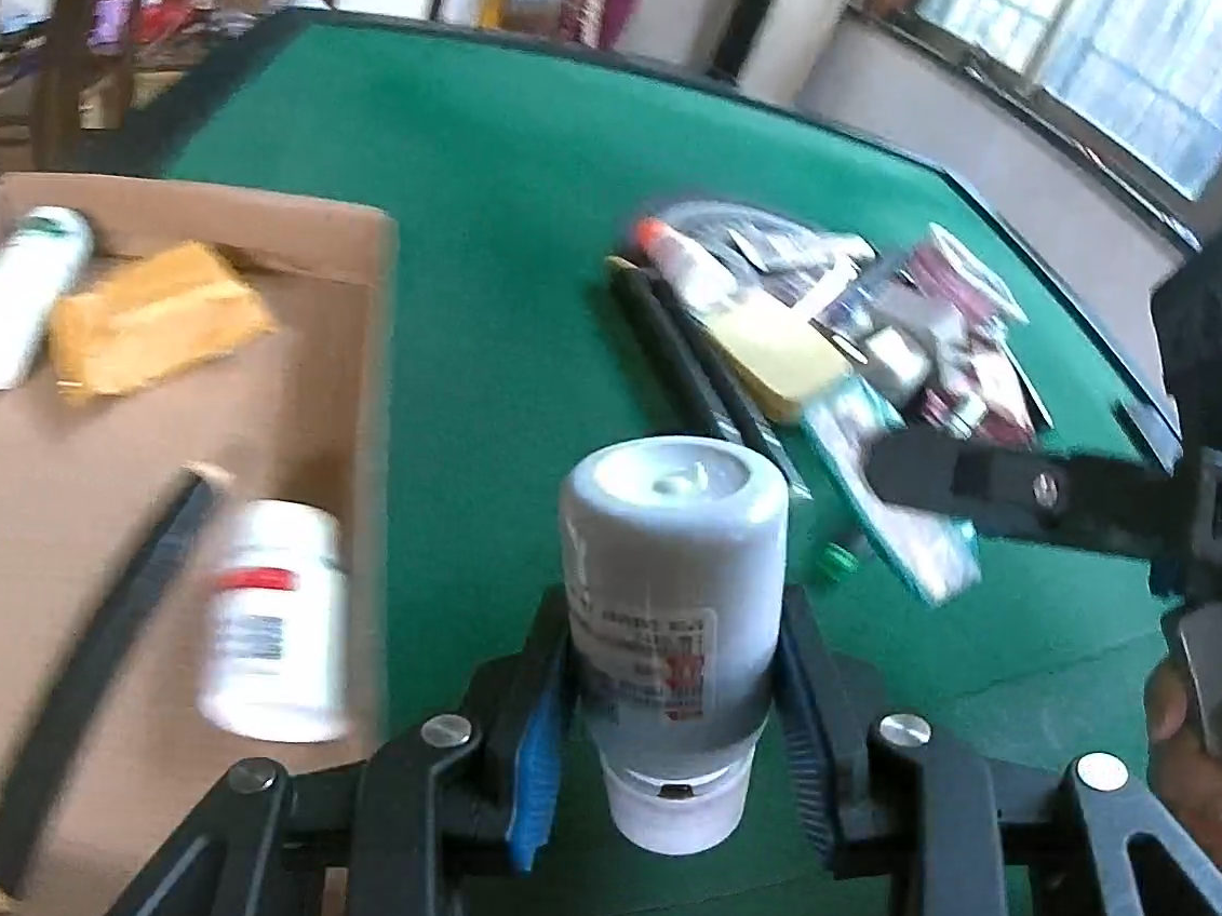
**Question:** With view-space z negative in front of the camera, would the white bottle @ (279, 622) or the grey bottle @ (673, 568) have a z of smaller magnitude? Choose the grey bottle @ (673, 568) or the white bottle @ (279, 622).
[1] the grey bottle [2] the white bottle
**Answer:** 1

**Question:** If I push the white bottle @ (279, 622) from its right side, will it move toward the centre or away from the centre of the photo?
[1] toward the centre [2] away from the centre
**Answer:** 2

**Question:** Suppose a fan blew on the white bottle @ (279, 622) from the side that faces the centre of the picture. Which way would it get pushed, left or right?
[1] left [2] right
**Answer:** 1

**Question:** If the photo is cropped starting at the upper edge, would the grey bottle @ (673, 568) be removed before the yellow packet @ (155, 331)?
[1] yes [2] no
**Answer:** 2

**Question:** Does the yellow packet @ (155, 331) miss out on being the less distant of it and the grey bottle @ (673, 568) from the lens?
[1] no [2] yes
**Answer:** 2

